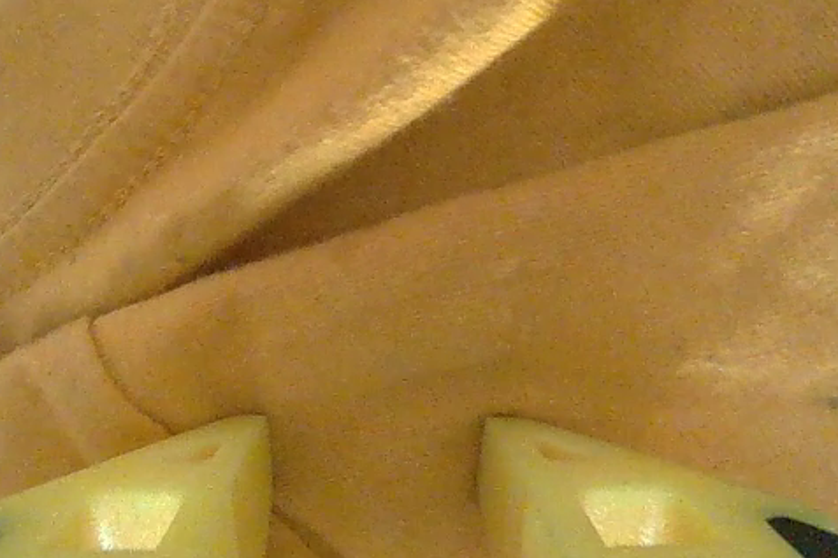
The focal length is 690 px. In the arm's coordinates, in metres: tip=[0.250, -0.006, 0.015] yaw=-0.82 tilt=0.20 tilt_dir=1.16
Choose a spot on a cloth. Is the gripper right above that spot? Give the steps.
Cloth: pixel (522, 120)
Where the gripper would land: (377, 452)
Offset right in the image ~ 0.018 m
Offset up in the image ~ 0.045 m
Image right, in the arm's axes = (cos(yaw), sin(yaw)) = (cos(-0.82), sin(-0.82)) = (0.682, -0.731)
Image up, in the arm's axes = (-sin(yaw), cos(yaw)) = (0.731, 0.682)
Move = offset right * image right + offset up * image up = 0.018 * (0.682, -0.731) + 0.045 * (0.731, 0.682) = (0.045, 0.018) m
New position = tip + move = (0.250, -0.006) + (0.045, 0.018) = (0.295, 0.012) m
Distance to move = sqrt(0.045**2 + 0.018**2) = 0.048 m
Lined up (within 0.02 m)? 0.048 >= 0.02, so no
